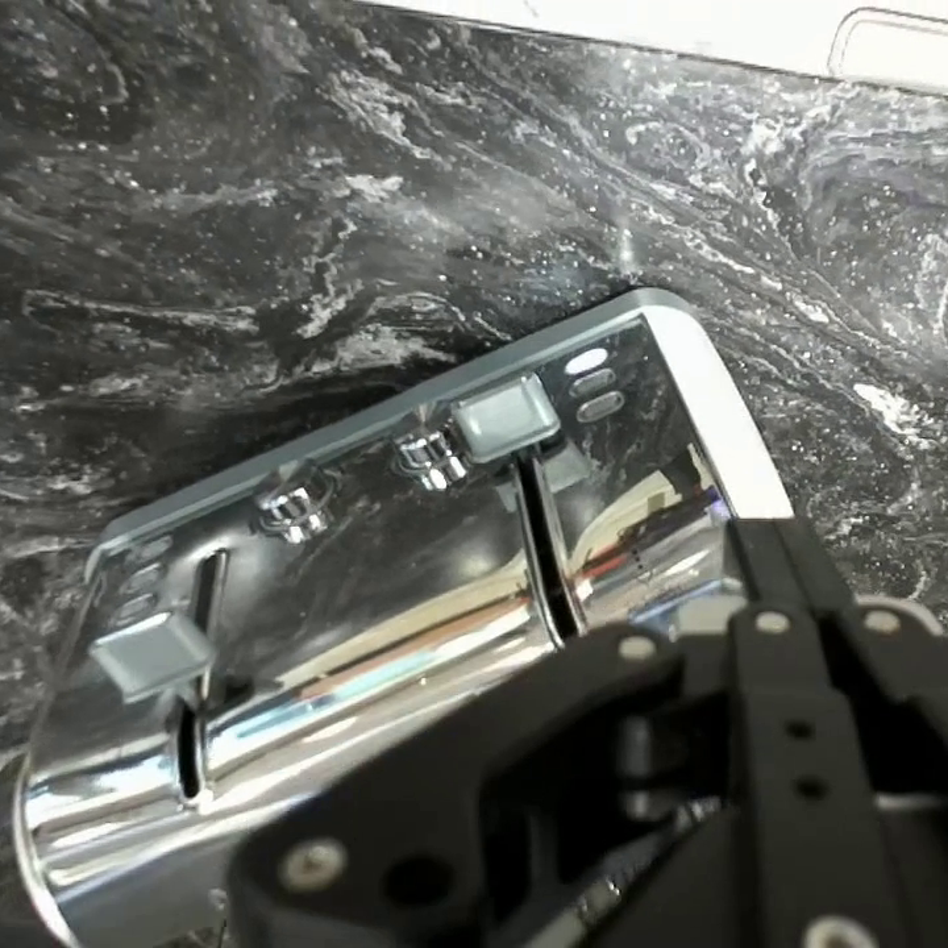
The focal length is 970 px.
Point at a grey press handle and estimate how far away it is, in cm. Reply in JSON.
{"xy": [506, 418], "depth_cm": 33.5}
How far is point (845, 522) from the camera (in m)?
0.48
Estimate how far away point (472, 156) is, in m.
0.36
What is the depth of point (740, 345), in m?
0.42
